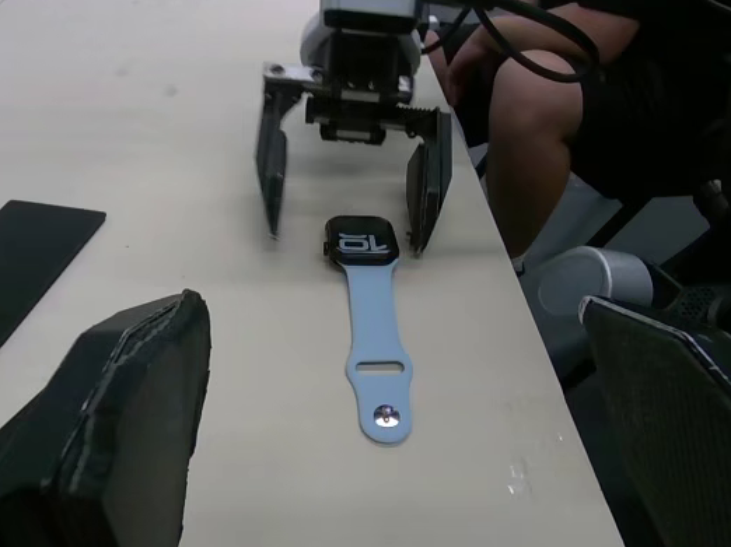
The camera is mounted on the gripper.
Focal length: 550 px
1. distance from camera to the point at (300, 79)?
27.3 centimetres
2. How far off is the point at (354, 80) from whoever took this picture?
27.0 centimetres
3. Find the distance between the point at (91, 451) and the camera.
5.6 centimetres
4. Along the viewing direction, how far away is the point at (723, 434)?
6.7 centimetres
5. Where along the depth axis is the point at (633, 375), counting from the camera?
8.5 centimetres
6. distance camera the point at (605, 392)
9.4 centimetres
